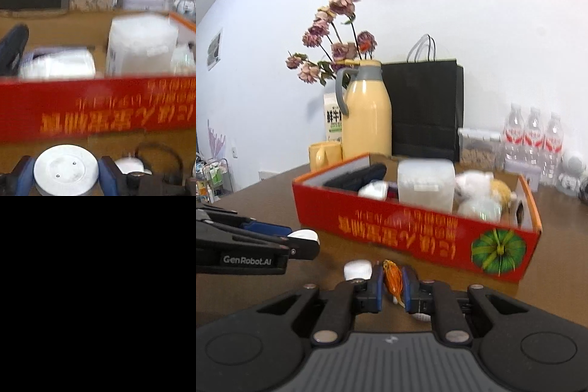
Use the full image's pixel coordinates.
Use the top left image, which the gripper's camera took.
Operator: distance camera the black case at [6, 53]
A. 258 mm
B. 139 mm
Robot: A
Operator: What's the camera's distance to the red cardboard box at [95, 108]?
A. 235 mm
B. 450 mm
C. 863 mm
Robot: A
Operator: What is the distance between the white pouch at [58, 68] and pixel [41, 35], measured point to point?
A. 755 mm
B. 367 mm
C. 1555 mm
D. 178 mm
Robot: D
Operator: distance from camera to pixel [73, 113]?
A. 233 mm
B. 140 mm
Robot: A
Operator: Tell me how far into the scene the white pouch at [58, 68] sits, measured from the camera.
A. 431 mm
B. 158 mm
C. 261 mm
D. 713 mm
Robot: C
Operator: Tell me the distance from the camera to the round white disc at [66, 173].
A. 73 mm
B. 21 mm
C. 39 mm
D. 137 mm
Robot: D
